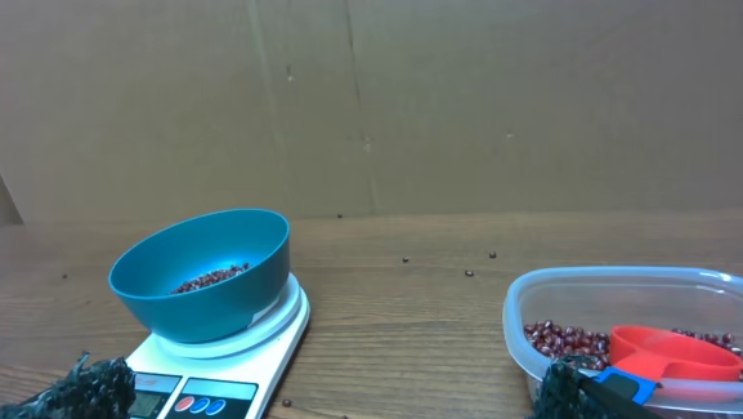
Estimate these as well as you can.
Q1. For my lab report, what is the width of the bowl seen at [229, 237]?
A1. 13.8 centimeters

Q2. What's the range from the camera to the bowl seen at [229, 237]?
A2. 46.9 centimeters

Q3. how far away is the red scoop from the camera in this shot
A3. 23.5 centimeters

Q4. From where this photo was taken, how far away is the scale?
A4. 34.5 centimeters

